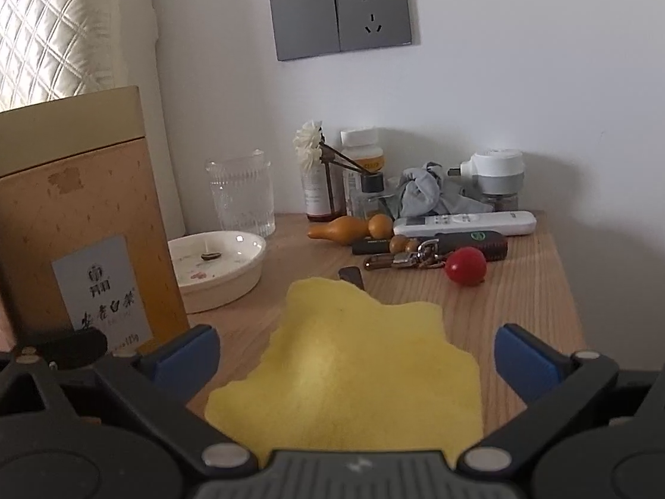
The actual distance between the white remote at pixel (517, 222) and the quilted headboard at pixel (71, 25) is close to 0.641 m.
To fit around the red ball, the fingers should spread 0.033 m.
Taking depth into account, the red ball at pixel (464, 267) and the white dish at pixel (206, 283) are 0.203 m apart.
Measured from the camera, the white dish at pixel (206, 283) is 0.335 m away.
